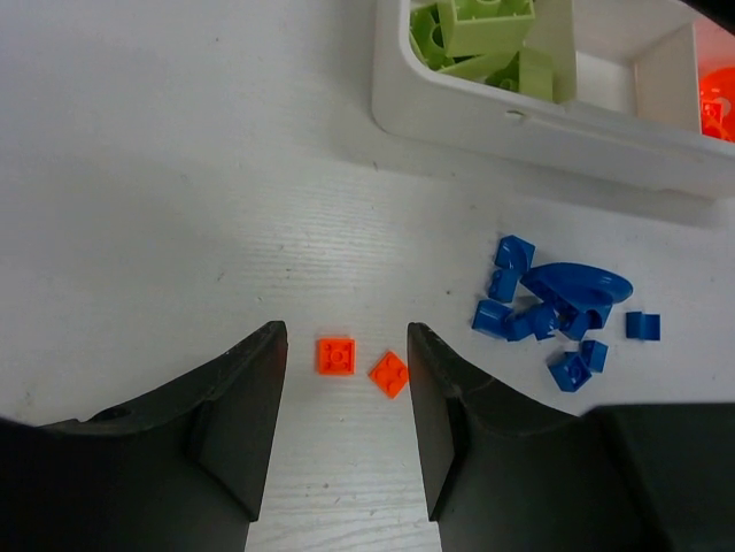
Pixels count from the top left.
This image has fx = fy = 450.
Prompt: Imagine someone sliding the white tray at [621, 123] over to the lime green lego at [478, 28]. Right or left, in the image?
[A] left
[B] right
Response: A

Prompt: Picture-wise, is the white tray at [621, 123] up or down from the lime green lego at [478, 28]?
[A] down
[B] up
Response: A

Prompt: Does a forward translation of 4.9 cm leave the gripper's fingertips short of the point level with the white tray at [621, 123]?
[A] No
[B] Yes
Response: B

